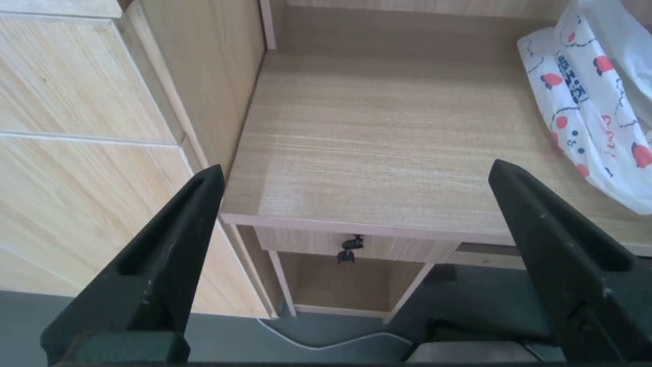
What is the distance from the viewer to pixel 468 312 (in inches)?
41.34

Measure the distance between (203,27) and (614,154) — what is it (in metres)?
0.489

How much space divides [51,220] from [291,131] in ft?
1.244

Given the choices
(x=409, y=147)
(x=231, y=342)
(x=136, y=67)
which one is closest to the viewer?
(x=136, y=67)

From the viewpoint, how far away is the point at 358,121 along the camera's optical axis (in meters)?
0.507

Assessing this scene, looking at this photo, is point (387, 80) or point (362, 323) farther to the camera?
point (362, 323)

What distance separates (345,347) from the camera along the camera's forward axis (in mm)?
985

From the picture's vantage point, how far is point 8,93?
0.288 m

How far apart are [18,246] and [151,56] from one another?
0.582 metres

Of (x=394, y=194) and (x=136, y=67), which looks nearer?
(x=136, y=67)

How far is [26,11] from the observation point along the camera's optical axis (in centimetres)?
22.5

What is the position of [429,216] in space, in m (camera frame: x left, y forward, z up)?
(-0.128, 0.422, -0.041)

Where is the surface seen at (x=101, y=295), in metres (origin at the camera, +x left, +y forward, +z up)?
(0.049, 0.073, -0.025)

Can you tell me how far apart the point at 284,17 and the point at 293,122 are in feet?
0.860

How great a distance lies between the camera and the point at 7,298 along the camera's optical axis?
1098 mm

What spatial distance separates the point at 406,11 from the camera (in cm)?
67.0

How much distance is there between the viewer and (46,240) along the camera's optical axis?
566mm

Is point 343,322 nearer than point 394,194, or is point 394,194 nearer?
point 394,194

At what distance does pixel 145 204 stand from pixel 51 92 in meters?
0.184

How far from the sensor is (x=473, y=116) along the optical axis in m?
0.522

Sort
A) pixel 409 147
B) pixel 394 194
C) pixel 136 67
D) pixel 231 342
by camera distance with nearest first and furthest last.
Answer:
pixel 136 67 → pixel 394 194 → pixel 409 147 → pixel 231 342

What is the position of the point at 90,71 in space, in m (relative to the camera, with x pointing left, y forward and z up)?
(0.184, 0.263, 0.088)

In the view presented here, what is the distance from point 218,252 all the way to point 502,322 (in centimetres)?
91.3
